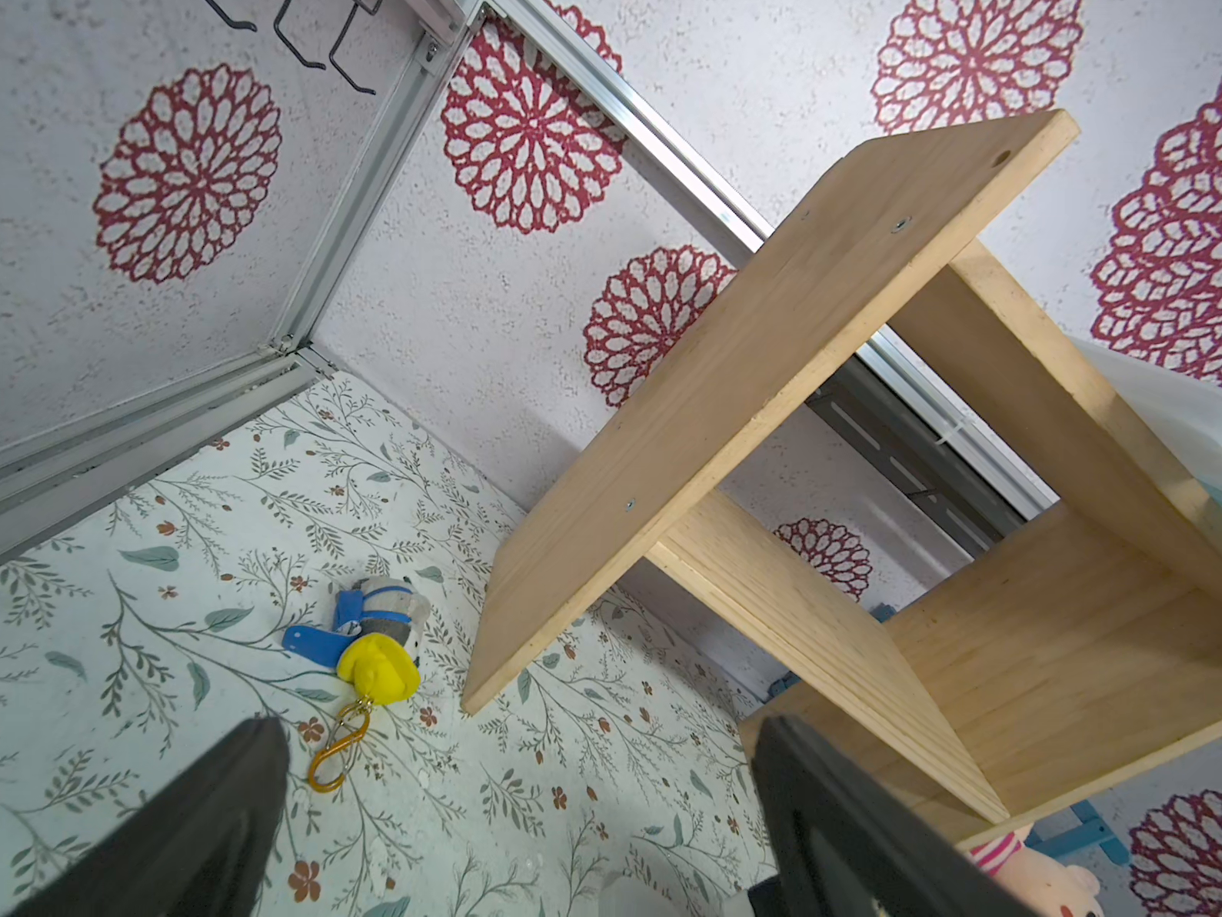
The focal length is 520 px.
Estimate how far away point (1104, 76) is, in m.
0.489
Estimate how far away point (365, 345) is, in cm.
71.4
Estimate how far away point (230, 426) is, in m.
0.474
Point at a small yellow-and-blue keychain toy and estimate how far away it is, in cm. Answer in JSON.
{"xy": [368, 645], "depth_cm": 35.7}
